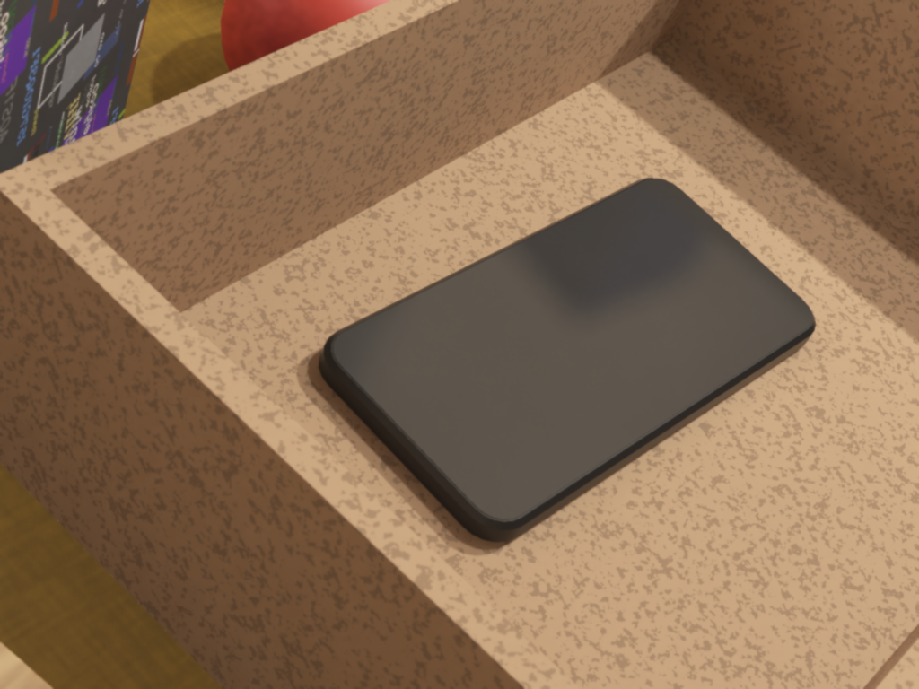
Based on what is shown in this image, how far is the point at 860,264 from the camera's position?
21.18 inches

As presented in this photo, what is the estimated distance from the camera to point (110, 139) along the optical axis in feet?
1.20

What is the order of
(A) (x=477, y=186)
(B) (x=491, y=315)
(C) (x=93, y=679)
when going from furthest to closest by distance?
(A) (x=477, y=186)
(B) (x=491, y=315)
(C) (x=93, y=679)

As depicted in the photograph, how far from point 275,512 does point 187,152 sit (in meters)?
0.09

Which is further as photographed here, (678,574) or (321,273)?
(321,273)

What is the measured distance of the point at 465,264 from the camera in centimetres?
48.2

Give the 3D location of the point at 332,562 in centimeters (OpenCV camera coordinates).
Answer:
(-2.4, 4.1, 32.8)

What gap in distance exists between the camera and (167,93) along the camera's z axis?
1.622ft

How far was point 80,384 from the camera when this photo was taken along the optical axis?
0.36m

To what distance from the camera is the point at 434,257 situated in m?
0.48

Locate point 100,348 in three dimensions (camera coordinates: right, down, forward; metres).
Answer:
(-0.072, 0.001, 0.348)

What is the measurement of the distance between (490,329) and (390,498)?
60 mm

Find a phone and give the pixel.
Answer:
[564, 354]

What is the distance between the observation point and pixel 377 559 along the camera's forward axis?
0.32 metres

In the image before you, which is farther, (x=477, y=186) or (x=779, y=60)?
(x=779, y=60)

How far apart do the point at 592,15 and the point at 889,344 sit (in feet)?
0.43

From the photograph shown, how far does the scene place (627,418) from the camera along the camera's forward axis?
1.478 ft

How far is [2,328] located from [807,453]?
0.22 m
